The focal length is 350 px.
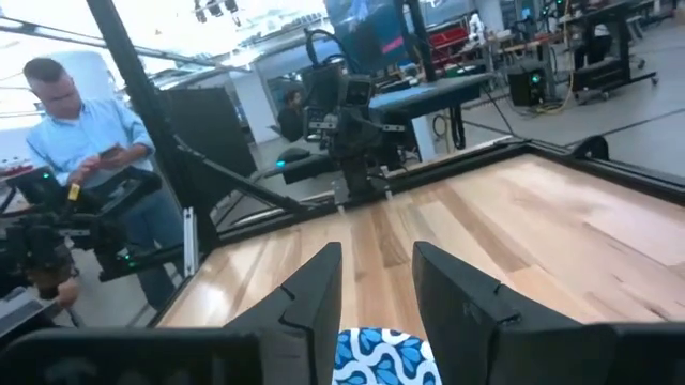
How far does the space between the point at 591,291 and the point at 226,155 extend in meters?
3.869

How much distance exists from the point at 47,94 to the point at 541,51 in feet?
16.554

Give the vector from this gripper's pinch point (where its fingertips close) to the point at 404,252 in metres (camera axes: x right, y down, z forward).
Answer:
(0.078, 0.068, 0.398)

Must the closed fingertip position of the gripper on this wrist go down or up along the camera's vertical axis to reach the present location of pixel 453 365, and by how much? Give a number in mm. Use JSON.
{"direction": "down", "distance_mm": 21}

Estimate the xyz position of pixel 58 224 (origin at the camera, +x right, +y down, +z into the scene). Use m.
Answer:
(-0.605, 0.064, 0.728)

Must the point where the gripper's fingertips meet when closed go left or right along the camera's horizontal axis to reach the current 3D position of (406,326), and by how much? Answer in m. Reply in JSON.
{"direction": "right", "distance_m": 0.055}

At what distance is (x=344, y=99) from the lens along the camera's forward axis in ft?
1.939

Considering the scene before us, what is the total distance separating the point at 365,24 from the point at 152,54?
14.566 feet

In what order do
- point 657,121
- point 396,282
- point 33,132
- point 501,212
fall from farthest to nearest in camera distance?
point 657,121
point 33,132
point 501,212
point 396,282

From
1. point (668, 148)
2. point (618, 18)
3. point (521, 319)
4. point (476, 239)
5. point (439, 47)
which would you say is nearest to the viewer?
point (521, 319)

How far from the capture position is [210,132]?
3.685 meters

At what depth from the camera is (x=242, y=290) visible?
553mm

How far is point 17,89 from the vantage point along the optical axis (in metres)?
2.840

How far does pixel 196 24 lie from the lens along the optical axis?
14.687 feet

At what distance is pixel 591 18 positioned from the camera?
3.926 metres

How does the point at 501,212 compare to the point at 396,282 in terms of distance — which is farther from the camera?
the point at 501,212

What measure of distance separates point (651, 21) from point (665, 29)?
0.195m

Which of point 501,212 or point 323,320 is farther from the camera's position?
point 501,212

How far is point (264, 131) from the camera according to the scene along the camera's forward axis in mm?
4911

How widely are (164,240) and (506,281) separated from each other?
6.241ft

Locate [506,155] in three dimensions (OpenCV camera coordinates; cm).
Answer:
(35.1, -8.3, 74.1)

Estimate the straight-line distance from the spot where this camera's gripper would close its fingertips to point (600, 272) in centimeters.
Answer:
34.9

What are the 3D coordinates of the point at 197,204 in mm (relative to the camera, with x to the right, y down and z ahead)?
(-317, 23, 751)

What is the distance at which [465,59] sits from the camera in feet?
16.190

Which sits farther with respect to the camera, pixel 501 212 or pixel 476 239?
pixel 501 212

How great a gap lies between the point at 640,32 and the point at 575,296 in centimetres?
634.0

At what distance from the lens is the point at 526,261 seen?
40.2 centimetres
